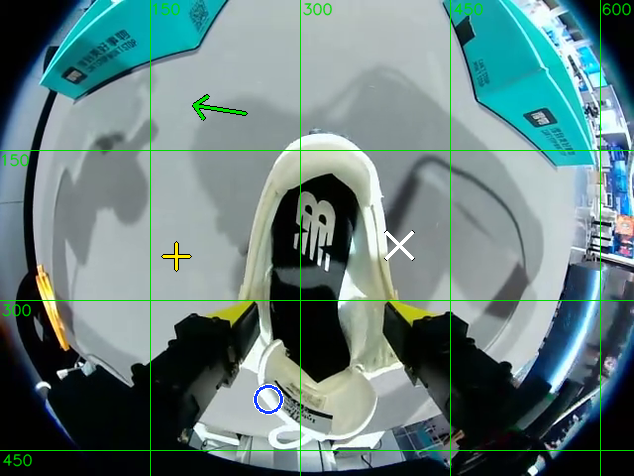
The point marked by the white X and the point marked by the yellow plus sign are 24.4cm apart.
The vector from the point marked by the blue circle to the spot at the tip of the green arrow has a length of 26.9cm.
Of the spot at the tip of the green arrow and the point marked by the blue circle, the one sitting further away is the spot at the tip of the green arrow.
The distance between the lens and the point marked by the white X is 21.4cm.
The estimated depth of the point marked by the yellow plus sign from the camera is 19.0cm.
